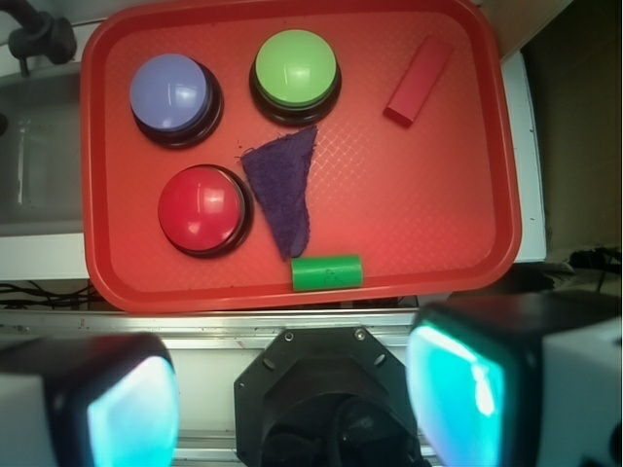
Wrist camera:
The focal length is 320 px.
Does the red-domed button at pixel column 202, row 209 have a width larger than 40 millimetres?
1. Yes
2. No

1

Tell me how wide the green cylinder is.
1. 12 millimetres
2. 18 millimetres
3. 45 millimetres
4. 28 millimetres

4

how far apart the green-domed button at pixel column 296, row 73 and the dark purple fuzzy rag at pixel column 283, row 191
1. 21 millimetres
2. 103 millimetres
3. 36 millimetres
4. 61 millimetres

2

